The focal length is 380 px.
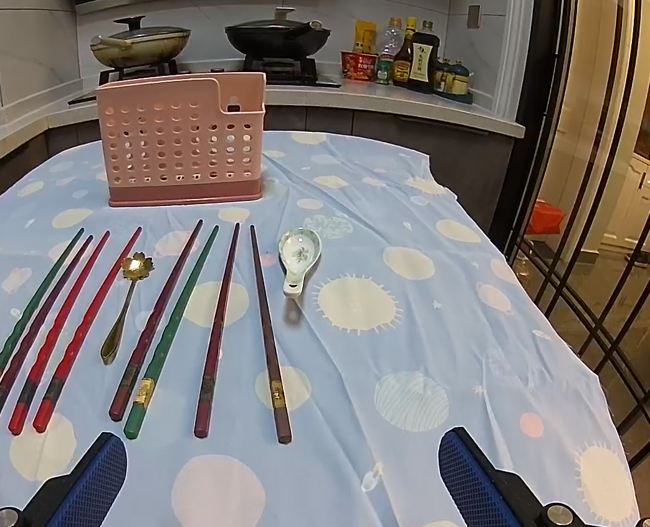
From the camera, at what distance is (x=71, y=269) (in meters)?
0.30

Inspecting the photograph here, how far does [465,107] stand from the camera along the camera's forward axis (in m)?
1.07

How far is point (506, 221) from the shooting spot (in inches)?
47.68

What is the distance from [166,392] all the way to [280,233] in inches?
8.20

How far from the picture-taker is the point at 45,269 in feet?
0.97

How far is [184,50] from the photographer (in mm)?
1253

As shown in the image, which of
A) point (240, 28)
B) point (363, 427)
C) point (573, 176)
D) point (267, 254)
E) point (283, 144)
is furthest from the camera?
point (573, 176)

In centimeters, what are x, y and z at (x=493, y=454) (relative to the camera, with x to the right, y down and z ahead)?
(10.4, 10.8, 19.4)

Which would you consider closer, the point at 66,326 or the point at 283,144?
the point at 66,326

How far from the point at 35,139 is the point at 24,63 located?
13.59 inches

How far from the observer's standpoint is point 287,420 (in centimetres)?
19.9

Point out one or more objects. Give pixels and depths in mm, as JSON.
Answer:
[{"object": "chopsticks", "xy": [151, 330], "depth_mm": 244}, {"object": "gold spoon", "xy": [124, 309], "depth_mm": 263}, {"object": "holder", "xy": [183, 141], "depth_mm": 388}, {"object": "ceramic spoon", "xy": [298, 256], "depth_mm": 340}]

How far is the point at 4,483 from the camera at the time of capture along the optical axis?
0.423 ft

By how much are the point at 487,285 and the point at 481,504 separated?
29.7 centimetres

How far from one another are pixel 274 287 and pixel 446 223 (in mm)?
250

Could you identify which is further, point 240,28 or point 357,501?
point 240,28

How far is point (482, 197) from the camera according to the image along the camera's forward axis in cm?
115.7

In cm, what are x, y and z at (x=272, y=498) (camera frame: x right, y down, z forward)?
(-2.4, 11.3, 16.1)
